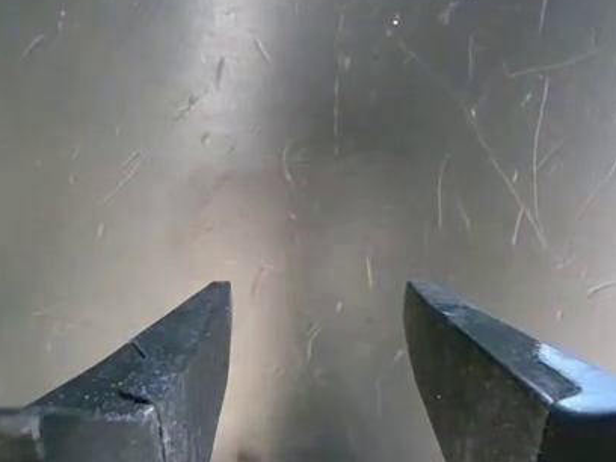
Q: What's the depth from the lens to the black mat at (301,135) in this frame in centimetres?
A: 22.4 cm
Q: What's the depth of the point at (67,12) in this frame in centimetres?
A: 20.6 cm
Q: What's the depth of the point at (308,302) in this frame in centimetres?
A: 24.4 cm
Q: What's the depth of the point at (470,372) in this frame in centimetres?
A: 7.8 cm
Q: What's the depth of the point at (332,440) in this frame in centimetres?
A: 26.5 cm
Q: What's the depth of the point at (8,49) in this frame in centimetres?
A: 20.9 cm
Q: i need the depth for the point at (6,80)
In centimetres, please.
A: 21.2 cm
